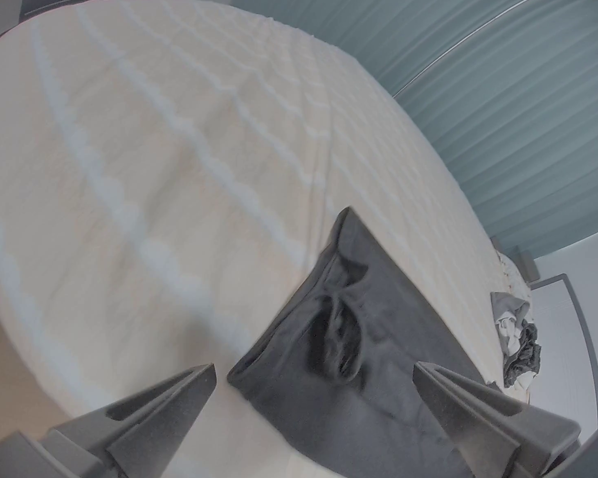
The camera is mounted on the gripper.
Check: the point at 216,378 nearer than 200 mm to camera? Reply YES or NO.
YES
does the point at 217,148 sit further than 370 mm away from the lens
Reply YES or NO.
NO
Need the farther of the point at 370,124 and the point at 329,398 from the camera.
the point at 370,124
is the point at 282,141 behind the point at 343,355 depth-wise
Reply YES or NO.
YES
